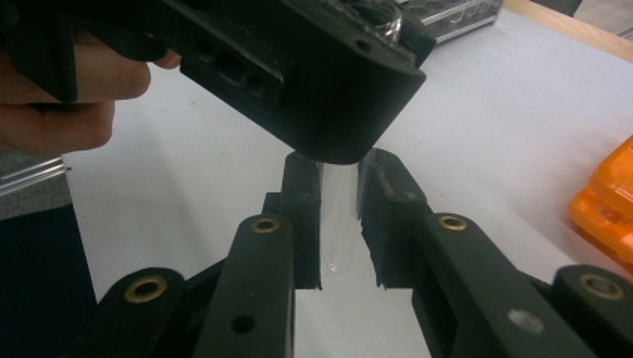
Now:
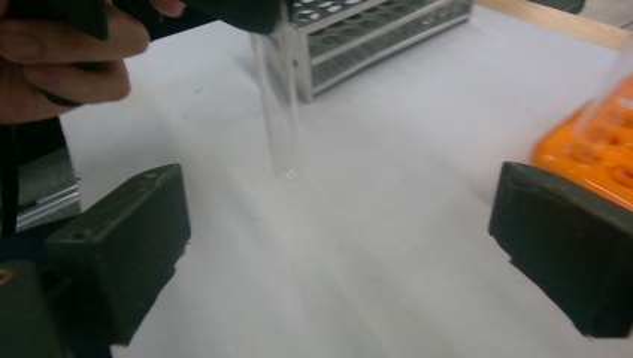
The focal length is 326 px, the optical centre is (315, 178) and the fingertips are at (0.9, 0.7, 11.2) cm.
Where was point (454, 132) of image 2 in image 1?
[491, 143]
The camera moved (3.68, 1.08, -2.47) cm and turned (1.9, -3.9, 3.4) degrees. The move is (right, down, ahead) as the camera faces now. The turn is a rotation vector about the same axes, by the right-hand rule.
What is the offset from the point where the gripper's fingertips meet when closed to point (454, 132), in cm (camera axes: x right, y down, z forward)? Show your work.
Same point in image 1: (491, 143)
Lens distortion: small
Without the rotation = (491, 143) rotated by (-1.9, 3.9, -3.4) degrees = (518, 141)
Parallax in x = 518 - 454 = 64 px
Pixels from centre = 518 - 315 = 203 px
Depth = (focal length · move right - pixels from centre · move ahead) / parallax = (326 · 3.68 - 203 · (-2.47)) / 64 = (1199.68 - (-501.41)) / 64 = 1701.09 / 64 = 26.6 cm
Right of the camera = (x - centre x) · depth / focal length = (454 - 315) · 26.6 / 326 = 11.3 cm
Down from the camera = (y - centre y) · depth / focal length = (132 - 178) · 26.6 / 326 = -3.8 cm
From the fingertips = (right, down, depth) - fingertips = (11.3, -3.8, 26.6) - (0.9, 0.7, 11.2) = (10.4, -4.5, 15.4) cm
Is that point where the fingertips would close? no
